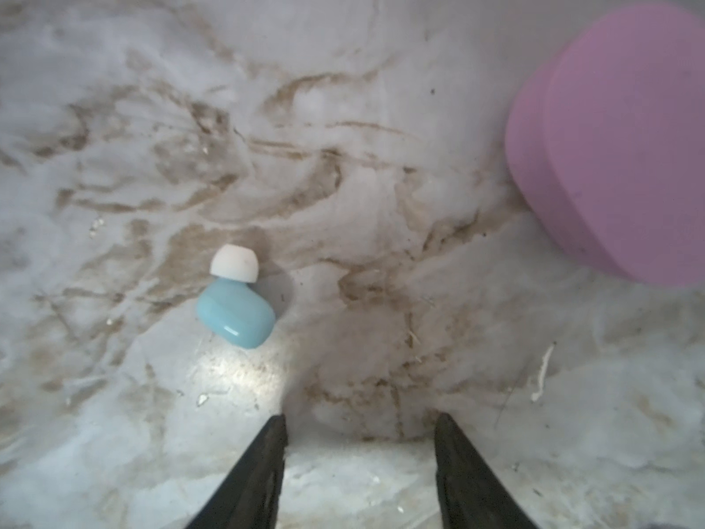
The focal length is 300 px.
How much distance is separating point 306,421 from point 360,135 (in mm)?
86

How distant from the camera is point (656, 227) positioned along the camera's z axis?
64 mm

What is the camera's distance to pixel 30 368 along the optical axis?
9.8cm

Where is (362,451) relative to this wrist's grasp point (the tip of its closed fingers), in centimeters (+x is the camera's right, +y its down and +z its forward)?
(0.2, 0.9, 0.5)

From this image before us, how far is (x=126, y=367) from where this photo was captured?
9.7cm

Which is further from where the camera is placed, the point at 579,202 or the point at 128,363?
the point at 128,363

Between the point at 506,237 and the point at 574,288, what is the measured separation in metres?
0.027

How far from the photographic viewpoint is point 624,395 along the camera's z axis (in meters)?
0.095

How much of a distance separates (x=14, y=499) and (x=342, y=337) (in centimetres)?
12.6

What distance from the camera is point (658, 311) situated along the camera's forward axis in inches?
3.55

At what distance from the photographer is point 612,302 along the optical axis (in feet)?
0.296

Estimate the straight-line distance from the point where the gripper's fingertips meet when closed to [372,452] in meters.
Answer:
0.012

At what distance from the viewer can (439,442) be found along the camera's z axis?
8.8 cm

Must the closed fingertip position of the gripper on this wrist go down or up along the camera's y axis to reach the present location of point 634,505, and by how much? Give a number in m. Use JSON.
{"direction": "down", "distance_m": 0.029}

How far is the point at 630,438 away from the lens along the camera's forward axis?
9.7 centimetres

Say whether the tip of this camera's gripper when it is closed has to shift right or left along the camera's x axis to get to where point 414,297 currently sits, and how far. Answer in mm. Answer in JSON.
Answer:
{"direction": "right", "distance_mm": 18}

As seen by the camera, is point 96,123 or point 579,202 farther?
point 96,123

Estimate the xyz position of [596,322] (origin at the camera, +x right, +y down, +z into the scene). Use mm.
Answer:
(77, 17, 91)

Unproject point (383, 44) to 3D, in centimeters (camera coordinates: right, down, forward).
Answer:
(0.9, -5.7, 8.1)

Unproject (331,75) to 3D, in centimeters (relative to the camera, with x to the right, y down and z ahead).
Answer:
(-0.6, -5.0, 8.2)

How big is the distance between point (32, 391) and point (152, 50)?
0.108 meters

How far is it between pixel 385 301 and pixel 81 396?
104 mm

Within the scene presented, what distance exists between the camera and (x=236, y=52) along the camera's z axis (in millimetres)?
82

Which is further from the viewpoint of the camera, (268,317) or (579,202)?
(268,317)

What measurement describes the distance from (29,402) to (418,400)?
0.128 metres
